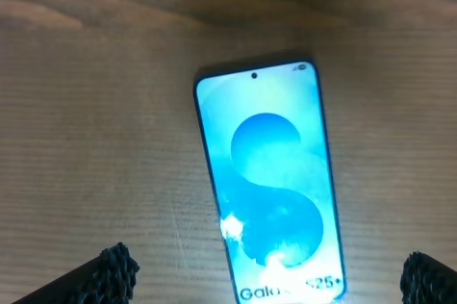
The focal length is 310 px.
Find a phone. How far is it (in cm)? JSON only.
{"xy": [258, 101], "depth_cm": 18.3}
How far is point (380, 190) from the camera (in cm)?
20.3
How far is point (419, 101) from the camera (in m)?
0.193
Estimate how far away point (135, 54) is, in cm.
18.6
